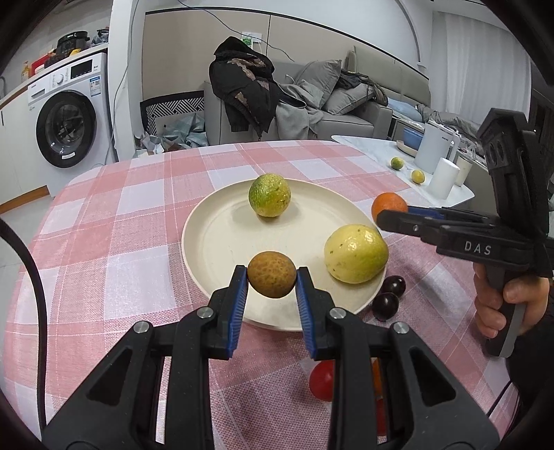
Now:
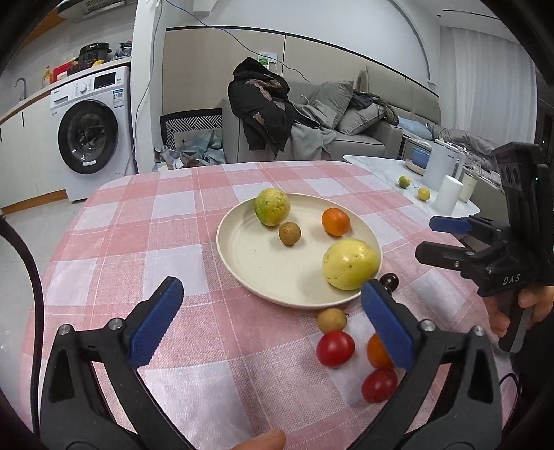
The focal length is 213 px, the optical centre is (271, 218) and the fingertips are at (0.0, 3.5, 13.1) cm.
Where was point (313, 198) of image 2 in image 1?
[302, 183]
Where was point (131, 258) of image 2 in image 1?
[92, 265]
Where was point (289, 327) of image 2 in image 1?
[275, 352]
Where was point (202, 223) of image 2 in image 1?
[170, 218]
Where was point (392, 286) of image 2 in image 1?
[398, 291]
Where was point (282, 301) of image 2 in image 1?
[265, 323]
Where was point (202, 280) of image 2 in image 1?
[168, 292]
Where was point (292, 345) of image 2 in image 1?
[279, 374]
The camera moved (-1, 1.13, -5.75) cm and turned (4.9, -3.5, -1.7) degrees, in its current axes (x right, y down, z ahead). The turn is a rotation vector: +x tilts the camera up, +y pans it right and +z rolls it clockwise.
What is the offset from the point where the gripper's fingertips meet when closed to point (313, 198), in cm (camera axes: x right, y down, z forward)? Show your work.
Same point in image 1: (302, 183)
Lens distortion: small
Corrected for the turn = (302, 183) rotated by (-4.9, 3.5, 1.7) degrees = (316, 202)
Shift in y = 202 − 198 = 4 px, too small to triangulate
Depth by eye ≈ 37.5 cm
Right of the camera = (x − centre x) × depth / focal length = (313 − 271) × 37.5 / 213 = 7.4 cm
Down from the camera = (y − centre y) × depth / focal length = (198 − 218) × 37.5 / 213 = -3.5 cm
From the fingertips = (right, down, depth) − fingertips = (7.4, -3.5, 37.5) − (0.0, 3.5, 13.1) = (7.4, -7.0, 24.4) cm
Between the fingers? no
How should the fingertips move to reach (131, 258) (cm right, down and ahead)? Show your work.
Same point in image 1: (92, 265)
Lens distortion: too large to triangulate
Depth by eye ≈ 25.4 cm
Right of the camera ≈ -20.1 cm
Down from the camera ≈ 5.7 cm
From the fingertips = (right, down, depth) − fingertips = (-20.1, 5.7, 25.4) − (0.0, 3.5, 13.1) = (-20.1, 2.2, 12.3) cm
Between the fingers? no
